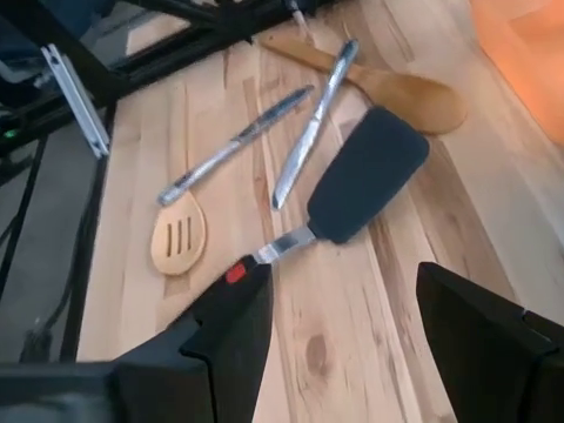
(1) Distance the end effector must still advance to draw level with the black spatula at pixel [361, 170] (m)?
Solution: 0.225 m
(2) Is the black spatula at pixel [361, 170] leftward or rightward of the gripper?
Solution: right
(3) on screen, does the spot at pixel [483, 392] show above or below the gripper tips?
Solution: below
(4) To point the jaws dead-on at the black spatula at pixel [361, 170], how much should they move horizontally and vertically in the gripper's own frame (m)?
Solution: 0.029 m to the right / 0.028 m down
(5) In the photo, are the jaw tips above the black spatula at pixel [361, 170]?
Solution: no
